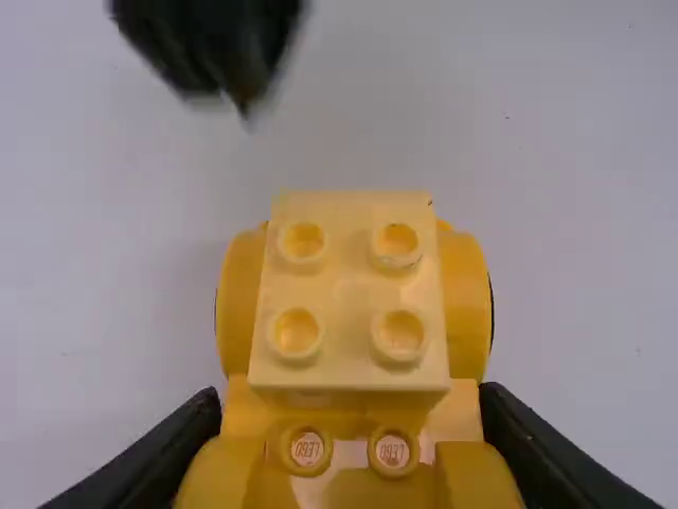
Please tell me the depth of the pale yellow block at (350, 355) as seen from the camera. No need to be exact.
Estimated at 70 mm.
Where along the depth axis is the spot at (304, 77), counting from the camera? No need to be exact.
Around 169 mm.
The spot at (45, 70) or the spot at (273, 282): which one is nearer the camera?
The spot at (273, 282), by the look of it.
How far does the spot at (634, 443) lie from the point of view of this shot? No need to be exact.
99 mm or so.
If I'm looking through this camera, how far away is the spot at (195, 153)? No need to be exact.
Close to 148 mm.
please estimate depth for the spot at (435, 391)
No need to be exact.
Somewhere near 69 mm.
What depth would a depth sensor at the camera report for the spot at (75, 316)? No need to be exact.
Close to 117 mm.
